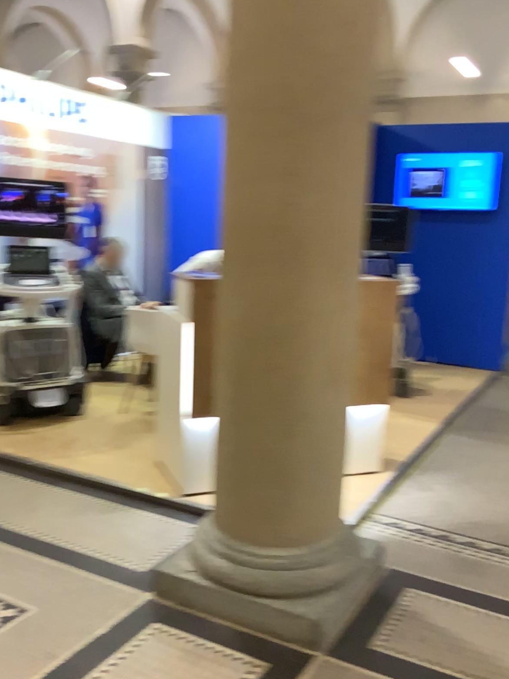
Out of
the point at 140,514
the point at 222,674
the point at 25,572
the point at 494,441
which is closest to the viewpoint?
the point at 222,674

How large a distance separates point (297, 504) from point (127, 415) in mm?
2538

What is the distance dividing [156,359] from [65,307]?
2.39 ft

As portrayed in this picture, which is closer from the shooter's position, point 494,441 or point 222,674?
point 222,674

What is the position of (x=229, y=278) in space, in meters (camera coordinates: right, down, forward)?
(-0.09, -0.22, 2.51)

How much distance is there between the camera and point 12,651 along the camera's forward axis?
2324mm

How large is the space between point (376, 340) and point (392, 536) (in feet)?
3.42

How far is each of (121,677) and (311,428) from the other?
103 cm

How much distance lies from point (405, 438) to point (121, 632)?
227cm

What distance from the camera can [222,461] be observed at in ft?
8.51

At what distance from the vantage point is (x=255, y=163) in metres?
2.36

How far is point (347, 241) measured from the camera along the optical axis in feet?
7.93

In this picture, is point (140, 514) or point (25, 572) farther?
point (140, 514)

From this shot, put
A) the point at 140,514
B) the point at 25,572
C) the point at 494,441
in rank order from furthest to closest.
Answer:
1. the point at 494,441
2. the point at 140,514
3. the point at 25,572

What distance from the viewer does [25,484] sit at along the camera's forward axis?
3734 mm

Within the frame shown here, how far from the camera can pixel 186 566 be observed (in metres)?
2.71

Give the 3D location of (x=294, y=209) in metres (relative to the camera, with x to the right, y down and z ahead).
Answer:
(0.13, -0.44, 2.34)

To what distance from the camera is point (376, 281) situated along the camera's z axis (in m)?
3.68

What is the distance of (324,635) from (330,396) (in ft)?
2.76

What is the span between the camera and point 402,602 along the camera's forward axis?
8.85 feet

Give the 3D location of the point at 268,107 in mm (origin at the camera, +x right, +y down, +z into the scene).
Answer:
(46, -763, 2309)

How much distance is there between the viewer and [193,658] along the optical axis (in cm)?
232
